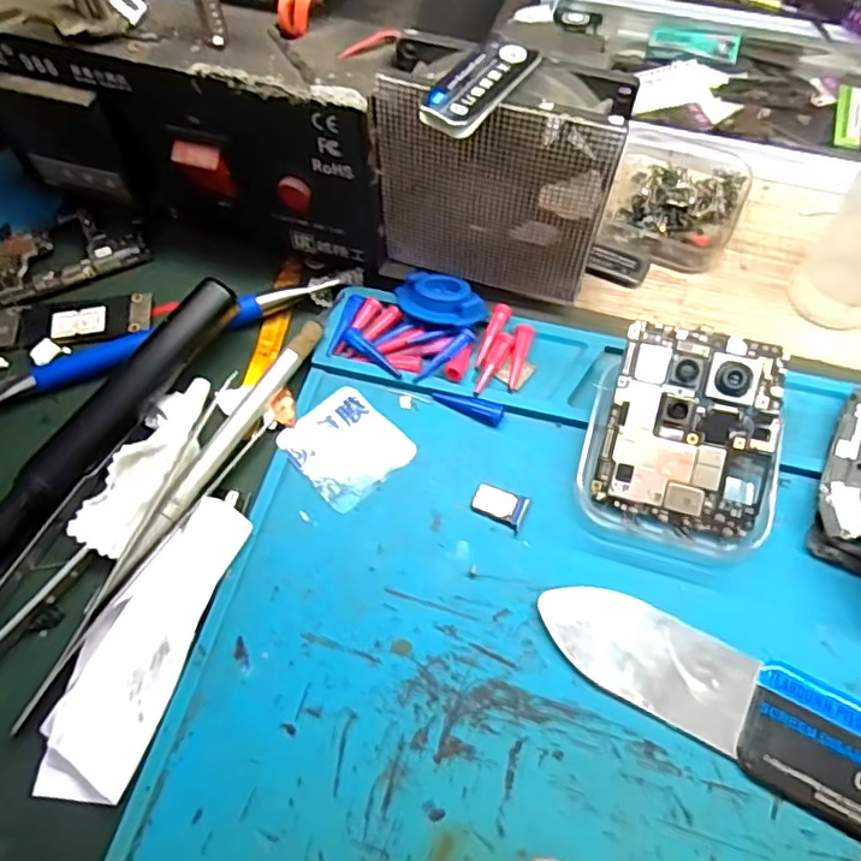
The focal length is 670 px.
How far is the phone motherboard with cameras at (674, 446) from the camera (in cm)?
22.6
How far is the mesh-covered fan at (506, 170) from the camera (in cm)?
24.2
